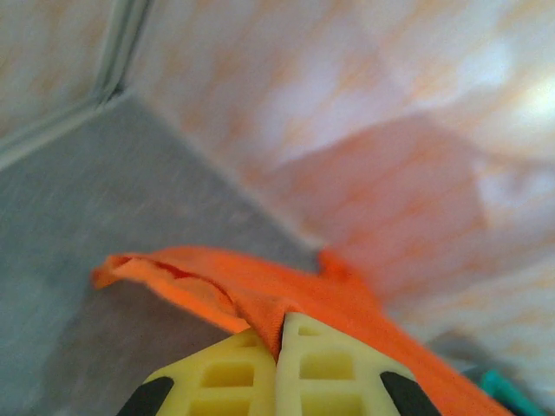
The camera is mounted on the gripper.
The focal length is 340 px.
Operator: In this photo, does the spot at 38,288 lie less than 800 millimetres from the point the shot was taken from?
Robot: Yes.
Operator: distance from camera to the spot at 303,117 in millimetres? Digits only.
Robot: 502
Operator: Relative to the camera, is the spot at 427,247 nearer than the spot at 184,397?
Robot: No.
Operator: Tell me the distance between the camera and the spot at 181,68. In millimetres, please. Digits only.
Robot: 532
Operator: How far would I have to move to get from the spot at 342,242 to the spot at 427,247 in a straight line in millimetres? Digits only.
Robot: 142
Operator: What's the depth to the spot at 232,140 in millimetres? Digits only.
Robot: 581
